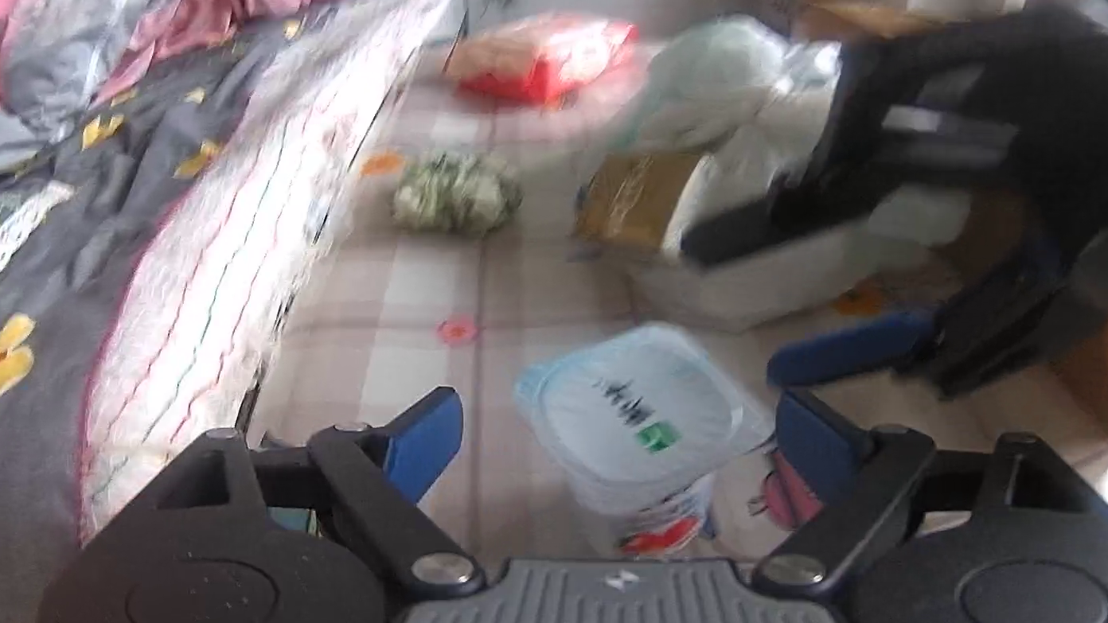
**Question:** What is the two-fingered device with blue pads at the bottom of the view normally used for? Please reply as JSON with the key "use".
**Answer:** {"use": "gripping and picking up objects"}

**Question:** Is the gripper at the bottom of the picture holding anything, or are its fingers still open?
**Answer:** Holding nothing; its fingers are open

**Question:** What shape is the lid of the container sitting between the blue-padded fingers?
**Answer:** The lid is roughly square with rounded corners.

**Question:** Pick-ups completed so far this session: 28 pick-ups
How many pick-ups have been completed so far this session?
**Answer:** 28 pick-ups

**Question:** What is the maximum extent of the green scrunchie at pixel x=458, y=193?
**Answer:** ~8.1 centimeters

